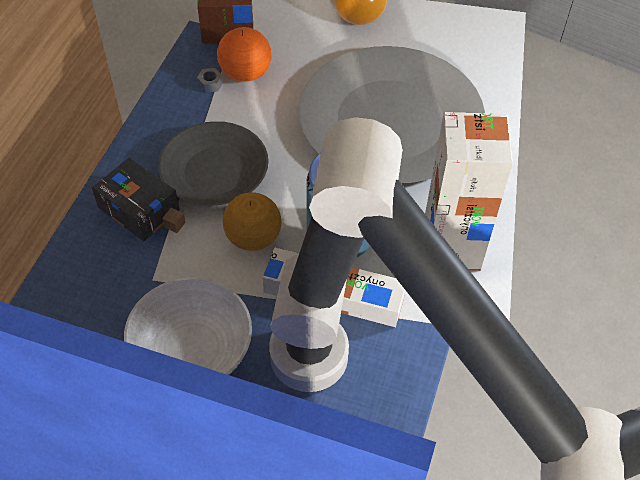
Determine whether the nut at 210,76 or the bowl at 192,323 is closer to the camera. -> The bowl.
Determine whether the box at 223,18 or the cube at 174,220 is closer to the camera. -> The cube.
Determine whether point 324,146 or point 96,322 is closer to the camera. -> Point 324,146.
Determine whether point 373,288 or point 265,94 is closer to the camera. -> Point 373,288.
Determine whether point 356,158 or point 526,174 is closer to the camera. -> Point 356,158.
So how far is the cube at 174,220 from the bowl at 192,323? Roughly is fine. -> 6 inches.
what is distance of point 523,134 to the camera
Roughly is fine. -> 87 inches.
